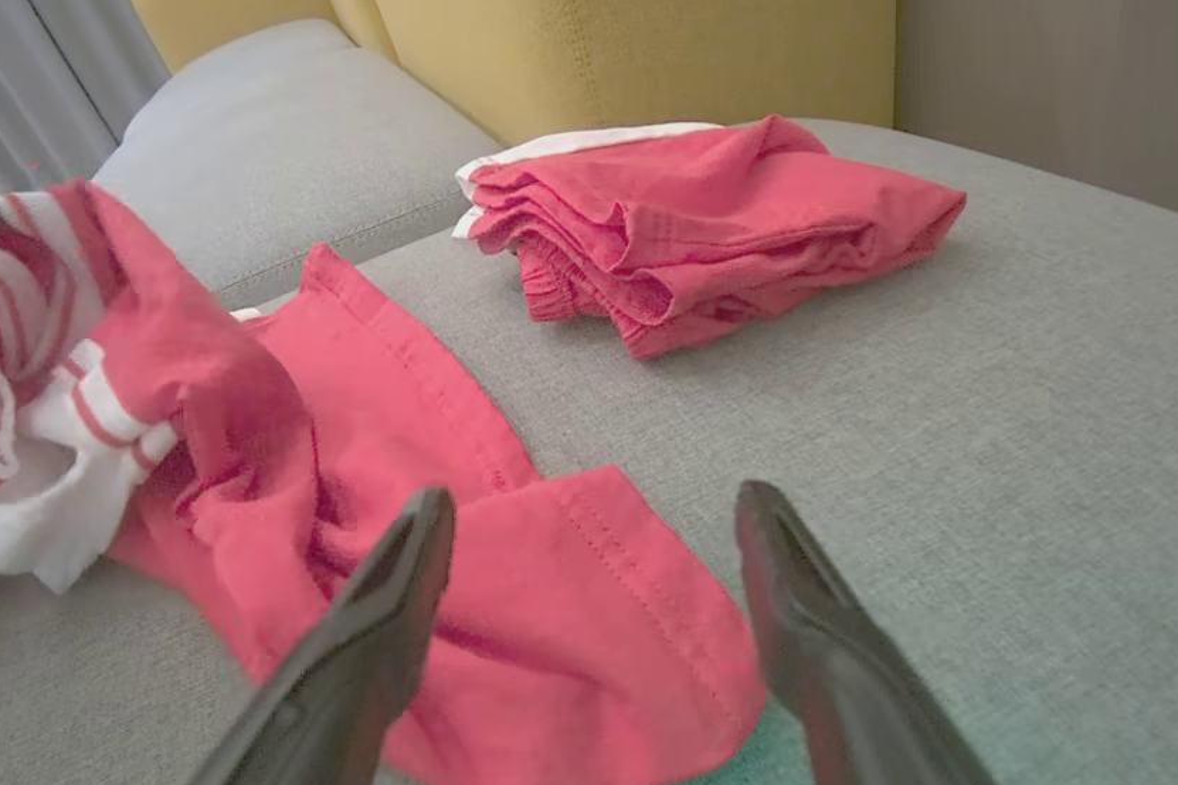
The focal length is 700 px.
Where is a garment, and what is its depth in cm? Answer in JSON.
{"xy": [681, 227], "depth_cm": 21.8}
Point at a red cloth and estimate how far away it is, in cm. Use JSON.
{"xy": [593, 695], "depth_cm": 14.8}
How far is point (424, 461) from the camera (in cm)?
22.1
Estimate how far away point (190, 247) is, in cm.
59.9
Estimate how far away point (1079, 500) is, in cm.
17.0
